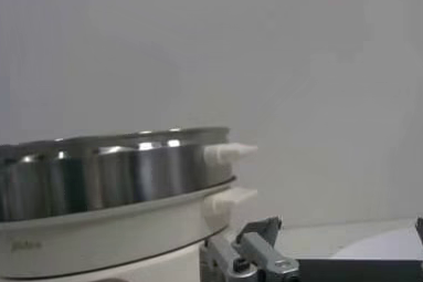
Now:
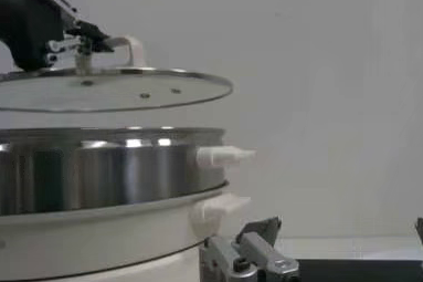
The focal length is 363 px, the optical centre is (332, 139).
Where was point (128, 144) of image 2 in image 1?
[141, 147]
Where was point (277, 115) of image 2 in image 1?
[279, 110]
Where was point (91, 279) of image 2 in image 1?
[117, 271]
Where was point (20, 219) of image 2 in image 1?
[51, 221]
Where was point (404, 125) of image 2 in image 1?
[403, 110]
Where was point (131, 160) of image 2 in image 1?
[145, 162]
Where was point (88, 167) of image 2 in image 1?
[107, 170]
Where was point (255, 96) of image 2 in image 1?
[257, 93]
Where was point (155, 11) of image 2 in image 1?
[154, 19]
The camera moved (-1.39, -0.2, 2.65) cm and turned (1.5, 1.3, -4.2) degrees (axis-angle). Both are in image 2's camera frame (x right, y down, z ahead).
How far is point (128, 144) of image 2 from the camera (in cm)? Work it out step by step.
Same point in image 1: (141, 147)
Lens distortion: small
With the camera's turn undone = (141, 147) rotated by (-1.5, -1.3, 4.2) degrees = (130, 142)
Disparity in x = 130 - 128 = 2 px, too small to triangulate
Estimated depth ~ 34.7 cm
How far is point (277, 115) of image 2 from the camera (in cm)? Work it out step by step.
Same point in image 1: (279, 110)
Lens distortion: small
With the camera's turn undone = (279, 110) rotated by (-1.5, -1.3, 4.2) degrees = (273, 115)
Disparity in x = 273 - 277 = -4 px, too small to triangulate
Estimated depth ~ 76.0 cm
